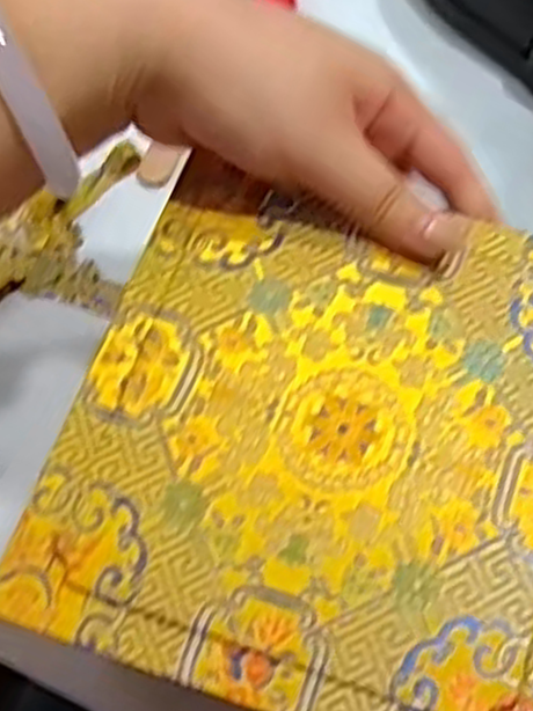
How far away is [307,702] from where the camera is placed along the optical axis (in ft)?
0.906

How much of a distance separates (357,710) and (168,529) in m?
0.080

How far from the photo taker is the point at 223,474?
30.3 cm

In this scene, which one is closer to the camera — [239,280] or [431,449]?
[431,449]

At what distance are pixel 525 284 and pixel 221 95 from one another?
4.83 inches

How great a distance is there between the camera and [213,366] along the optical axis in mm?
316

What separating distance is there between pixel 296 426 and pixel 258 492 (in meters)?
0.025

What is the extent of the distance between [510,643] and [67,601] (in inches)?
5.39

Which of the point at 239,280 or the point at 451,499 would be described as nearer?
the point at 451,499

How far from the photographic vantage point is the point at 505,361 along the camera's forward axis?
30.7 centimetres

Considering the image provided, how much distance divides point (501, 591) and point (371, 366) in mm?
84

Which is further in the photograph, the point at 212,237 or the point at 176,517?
the point at 212,237

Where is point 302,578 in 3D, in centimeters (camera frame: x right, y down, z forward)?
(1.2, 6.9, 28.8)

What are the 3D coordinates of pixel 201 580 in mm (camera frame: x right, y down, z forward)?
(-20, 70, 291)

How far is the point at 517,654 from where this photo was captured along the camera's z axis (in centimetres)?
27.3

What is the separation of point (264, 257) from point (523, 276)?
9.2 cm

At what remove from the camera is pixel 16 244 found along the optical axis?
50.6 cm

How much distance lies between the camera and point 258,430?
1.006ft

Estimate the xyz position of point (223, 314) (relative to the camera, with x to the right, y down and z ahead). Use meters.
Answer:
(-0.015, -0.014, 0.324)

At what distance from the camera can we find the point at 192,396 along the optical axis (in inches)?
12.33

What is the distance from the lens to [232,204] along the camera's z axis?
1.120 ft
